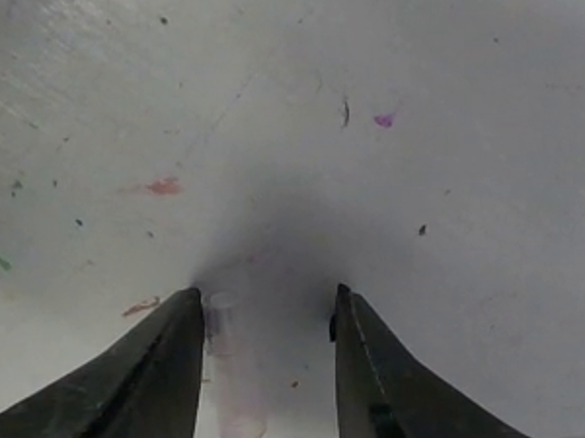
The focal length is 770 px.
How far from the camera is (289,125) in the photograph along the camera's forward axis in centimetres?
13.4

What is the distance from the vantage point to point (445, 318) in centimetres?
15.0

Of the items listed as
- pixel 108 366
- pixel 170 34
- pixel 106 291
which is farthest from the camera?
pixel 106 291

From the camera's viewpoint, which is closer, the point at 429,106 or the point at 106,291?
the point at 429,106

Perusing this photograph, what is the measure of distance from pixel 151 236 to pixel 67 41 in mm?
39

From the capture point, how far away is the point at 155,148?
0.450ft

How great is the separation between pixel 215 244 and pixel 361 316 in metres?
0.035

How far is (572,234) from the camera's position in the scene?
0.140m

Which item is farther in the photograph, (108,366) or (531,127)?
(531,127)

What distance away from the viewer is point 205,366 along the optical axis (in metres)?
0.159

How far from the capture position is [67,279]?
0.151 m

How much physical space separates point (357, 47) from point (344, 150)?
19mm

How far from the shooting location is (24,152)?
0.456ft

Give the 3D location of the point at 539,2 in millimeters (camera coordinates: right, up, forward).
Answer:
(39, 34, 122)

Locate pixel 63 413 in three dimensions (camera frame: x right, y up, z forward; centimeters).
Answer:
(-2.6, -2.2, 8.6)

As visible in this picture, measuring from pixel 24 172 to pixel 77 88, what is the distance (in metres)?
0.020

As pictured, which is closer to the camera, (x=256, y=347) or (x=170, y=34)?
(x=170, y=34)

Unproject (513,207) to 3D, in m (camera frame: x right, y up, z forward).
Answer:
(0.040, 0.002, 0.138)

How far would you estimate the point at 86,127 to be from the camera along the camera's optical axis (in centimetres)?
13.6

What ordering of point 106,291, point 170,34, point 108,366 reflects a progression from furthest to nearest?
point 106,291, point 170,34, point 108,366

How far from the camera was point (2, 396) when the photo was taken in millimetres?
166

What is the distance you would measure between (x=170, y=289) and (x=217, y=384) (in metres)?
0.025

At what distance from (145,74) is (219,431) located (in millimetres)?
80
